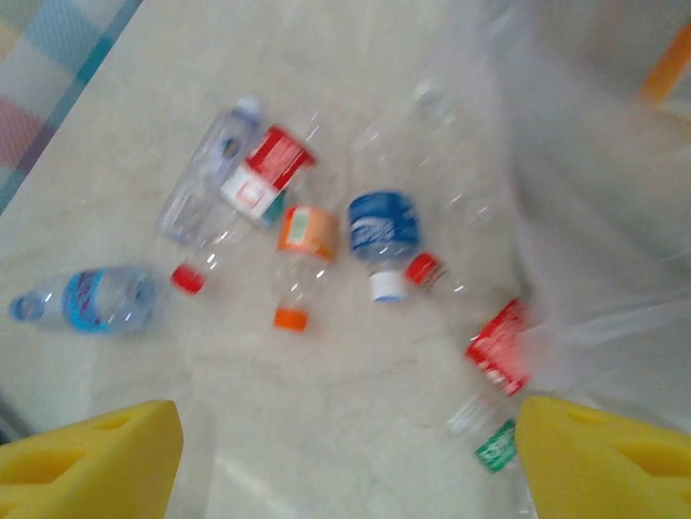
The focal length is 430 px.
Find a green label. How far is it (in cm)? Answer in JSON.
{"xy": [498, 451], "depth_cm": 29.6}
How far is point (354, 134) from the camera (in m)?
0.466
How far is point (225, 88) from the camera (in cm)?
54.9
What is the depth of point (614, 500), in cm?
6.2
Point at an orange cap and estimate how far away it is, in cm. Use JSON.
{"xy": [292, 319], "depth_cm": 38.4}
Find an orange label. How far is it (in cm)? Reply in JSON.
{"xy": [310, 227], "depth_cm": 38.3}
